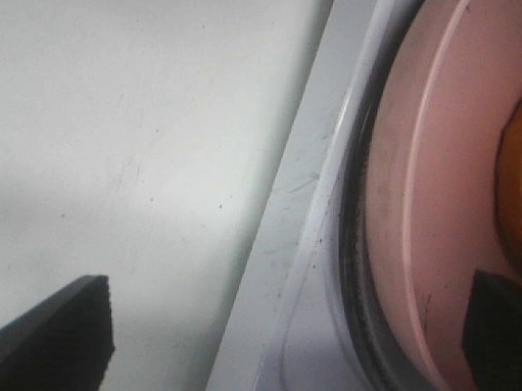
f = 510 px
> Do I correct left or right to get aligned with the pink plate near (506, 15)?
right
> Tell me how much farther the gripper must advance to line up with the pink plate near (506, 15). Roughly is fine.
14cm
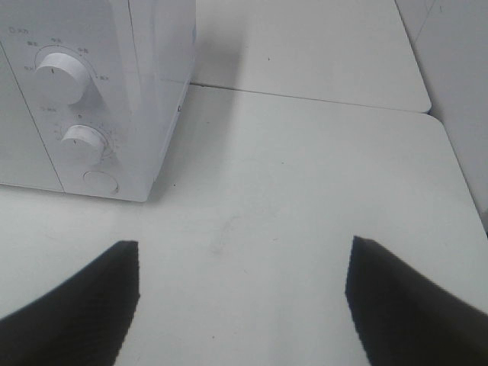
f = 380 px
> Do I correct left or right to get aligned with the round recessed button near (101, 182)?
left
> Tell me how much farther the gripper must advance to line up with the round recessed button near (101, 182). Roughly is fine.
28cm
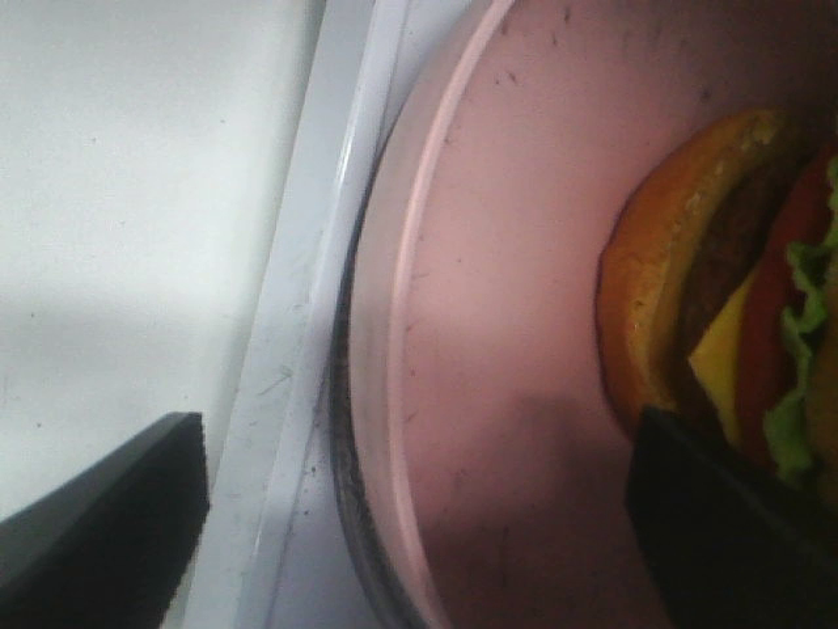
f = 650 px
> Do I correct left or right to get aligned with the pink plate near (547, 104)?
right
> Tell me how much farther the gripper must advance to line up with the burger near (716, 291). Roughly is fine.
7cm
